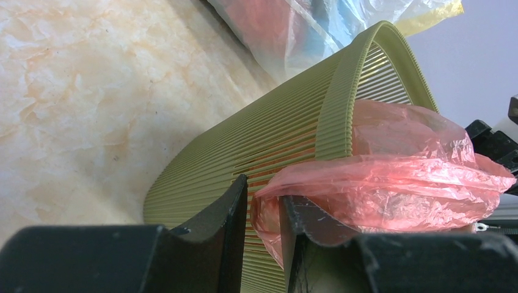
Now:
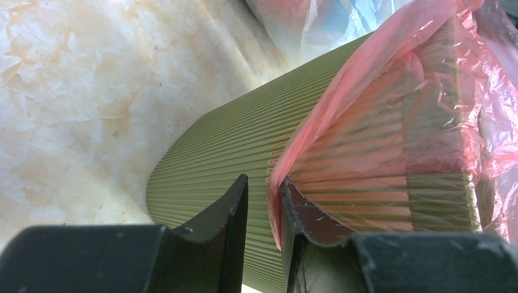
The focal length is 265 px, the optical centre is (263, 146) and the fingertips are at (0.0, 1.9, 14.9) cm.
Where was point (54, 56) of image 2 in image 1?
[63, 95]
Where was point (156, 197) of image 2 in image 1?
[153, 212]
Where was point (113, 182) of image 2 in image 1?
[114, 201]
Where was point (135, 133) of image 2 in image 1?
[134, 157]
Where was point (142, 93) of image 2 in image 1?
[139, 121]
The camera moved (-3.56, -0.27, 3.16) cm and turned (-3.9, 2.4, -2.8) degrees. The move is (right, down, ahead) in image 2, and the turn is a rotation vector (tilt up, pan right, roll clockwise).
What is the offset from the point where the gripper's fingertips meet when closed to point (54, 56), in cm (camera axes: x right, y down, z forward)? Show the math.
Same point in image 1: (63, 95)
Lens distortion: small
Corrected for the turn = (63, 95) rotated by (3.9, -2.4, 2.8) degrees = (45, 63)
Shift in x = 45 - 54 = -9 px, too small to triangulate
Depth by eye ≈ 25.6 cm
Right of the camera ≈ -20.5 cm
Down from the camera ≈ -8.8 cm
Offset = (right, down, depth) - fingertips = (-20.5, -8.8, 25.6) - (0.0, 1.9, 14.9) = (-20.5, -10.7, 10.7) cm
If I closed now, would that point be between the fingertips? no
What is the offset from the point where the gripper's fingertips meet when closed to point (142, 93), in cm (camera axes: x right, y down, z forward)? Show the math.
Same point in image 1: (139, 121)
Lens distortion: small
Corrected for the turn = (139, 121) rotated by (3.9, -2.4, 2.8) degrees = (126, 95)
Shift in x = 126 - 142 = -16 px
Pixels from centre = 126 - 263 = -137 px
Depth = (focal length * move right - pixels from centre * move ahead) / shift = (265 * (-3.56) - (-137) * 3.16) / (-16) = (-943.4 - (-432.92)) / (-16) = -510.48 / (-16) = 31.9 cm
Right of the camera = (x - centre x) * depth / focal length = (142 - 263) * 31.9 / 265 = -14.6 cm
Down from the camera = (y - centre y) * depth / focal length = (93 - 146) * 31.9 / 265 = -6.4 cm
Offset = (right, down, depth) - fingertips = (-14.6, -6.4, 31.9) - (0.0, 1.9, 14.9) = (-14.6, -8.3, 17.0) cm
If I closed now, would that point be between the fingertips? no
